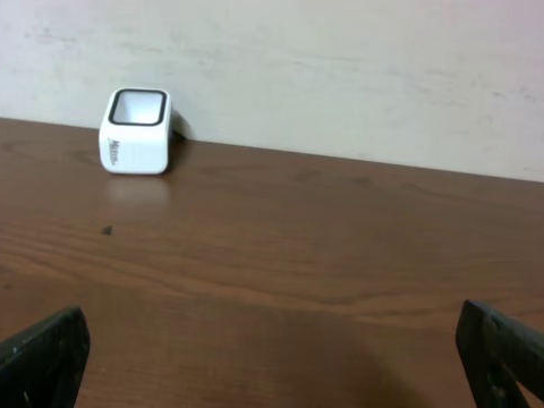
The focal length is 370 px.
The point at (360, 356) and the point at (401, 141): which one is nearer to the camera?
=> The point at (360, 356)
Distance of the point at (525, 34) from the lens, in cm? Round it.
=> About 47cm
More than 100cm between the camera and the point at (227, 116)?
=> No
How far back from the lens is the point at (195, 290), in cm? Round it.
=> About 33cm
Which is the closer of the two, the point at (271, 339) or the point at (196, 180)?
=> The point at (271, 339)
